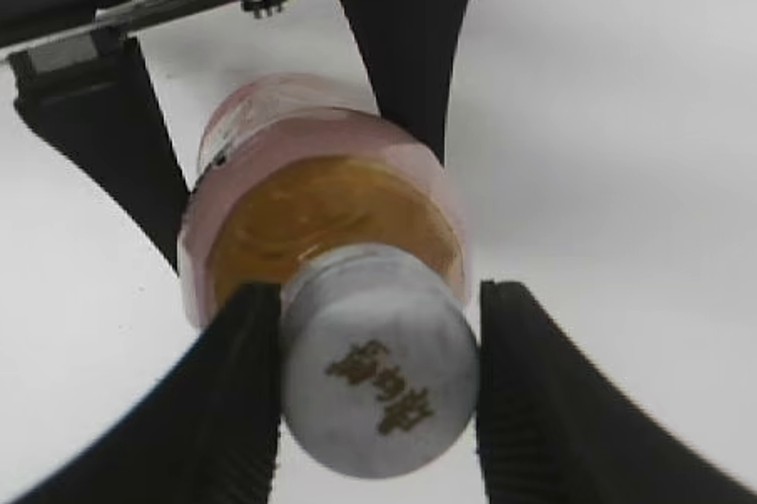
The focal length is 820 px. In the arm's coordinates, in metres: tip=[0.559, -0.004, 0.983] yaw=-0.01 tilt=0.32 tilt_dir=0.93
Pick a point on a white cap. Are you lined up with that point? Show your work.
White cap: at (380, 379)
Going straight down, the gripper lands at: (382, 344)
Offset right in the image ≈ -0.003 m
Offset up in the image ≈ 0.001 m
Image right, in the arm's axes = (cos(yaw), sin(yaw)) = (cos(-0.01), sin(-0.01)) = (1.000, -0.010)
Image up, in the arm's axes = (-sin(yaw), cos(yaw)) = (0.010, 1.000)
Move = offset right × image right + offset up × image up = -0.003 × (1.000, -0.010) + 0.001 × (0.010, 1.000) = (-0.003, 0.001) m
New position = tip + move = (0.559, -0.004) + (-0.003, 0.001) = (0.556, -0.003) m
Distance to move = √((-0.003)² + 0.001²) = 0.003 m
Lined up (within 0.02 m)? 0.003 < 0.02, so yes
